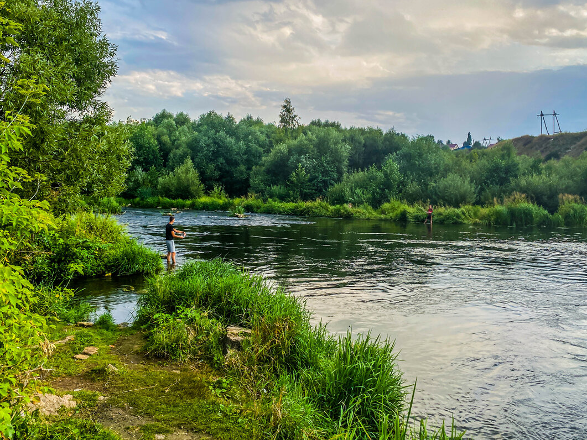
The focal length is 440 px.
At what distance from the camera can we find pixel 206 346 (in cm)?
679

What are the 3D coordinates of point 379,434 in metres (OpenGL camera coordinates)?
(0.95, -2.35, -4.87)

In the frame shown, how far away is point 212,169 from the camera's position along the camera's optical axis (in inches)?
2399

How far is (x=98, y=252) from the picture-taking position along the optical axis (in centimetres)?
1282

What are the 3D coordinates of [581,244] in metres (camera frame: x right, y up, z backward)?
(15.24, -1.27, -23.33)

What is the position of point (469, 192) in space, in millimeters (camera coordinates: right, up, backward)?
(16355, 2611, -40822)

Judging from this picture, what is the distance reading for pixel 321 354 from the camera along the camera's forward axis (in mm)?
6474

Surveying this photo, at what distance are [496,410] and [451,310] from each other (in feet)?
16.5

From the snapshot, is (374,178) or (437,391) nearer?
(437,391)

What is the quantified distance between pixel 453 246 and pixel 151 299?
1785 cm

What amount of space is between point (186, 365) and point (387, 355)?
2.81 meters

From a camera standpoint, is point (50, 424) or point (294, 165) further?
point (294, 165)

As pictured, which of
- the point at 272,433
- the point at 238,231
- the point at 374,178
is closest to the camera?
the point at 272,433

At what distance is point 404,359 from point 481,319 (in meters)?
3.52

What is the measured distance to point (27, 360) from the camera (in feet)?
13.1

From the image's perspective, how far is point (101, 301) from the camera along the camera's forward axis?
10235mm

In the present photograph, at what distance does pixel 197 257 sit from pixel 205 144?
158 feet

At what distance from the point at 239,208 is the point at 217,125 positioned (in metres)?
27.6

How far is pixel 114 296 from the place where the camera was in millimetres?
10751

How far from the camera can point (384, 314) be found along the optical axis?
1038cm

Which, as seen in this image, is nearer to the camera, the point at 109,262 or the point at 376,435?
the point at 376,435

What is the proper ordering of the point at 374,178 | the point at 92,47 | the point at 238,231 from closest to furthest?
1. the point at 92,47
2. the point at 238,231
3. the point at 374,178

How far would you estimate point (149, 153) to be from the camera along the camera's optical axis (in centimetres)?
6544
